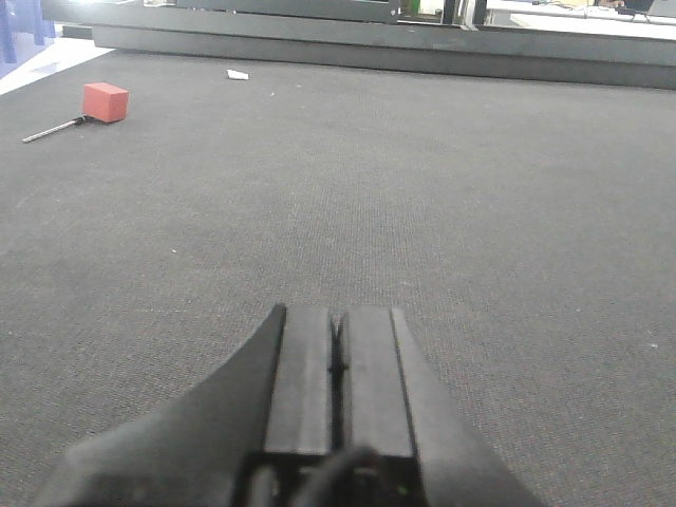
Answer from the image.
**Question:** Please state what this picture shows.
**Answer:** The picture shows a gripper facing a mostly empty dark grey surface on which a few small objects lie near the far left.

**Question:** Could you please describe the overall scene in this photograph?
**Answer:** The photograph shows a broad, dark grey surface with a fabric-like texture, viewed from above the dark jaws of a gripper. A red block, a thin rod and a small white scrap lie towards the far left of the surface. A dark bar runs along the far edge, with part of a bright, cluttered background visible beyond it.

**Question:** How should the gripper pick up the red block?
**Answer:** It should close its jaws gently on two opposite sides of the block and lift it straight up, taking care not to catch the rod beside it.

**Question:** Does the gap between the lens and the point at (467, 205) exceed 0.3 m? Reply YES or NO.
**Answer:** YES

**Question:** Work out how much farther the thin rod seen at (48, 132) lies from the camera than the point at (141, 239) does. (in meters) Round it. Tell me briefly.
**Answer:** Something like 0.17 m.

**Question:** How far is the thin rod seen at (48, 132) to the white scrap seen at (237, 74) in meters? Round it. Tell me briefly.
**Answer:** approx 0.39 m

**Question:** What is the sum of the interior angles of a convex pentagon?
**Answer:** The interior angles of a convex pentagon sum to 540 degrees.

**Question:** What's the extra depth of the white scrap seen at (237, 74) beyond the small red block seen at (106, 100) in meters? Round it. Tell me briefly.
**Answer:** Roughly 0.29 m farther from the camera.

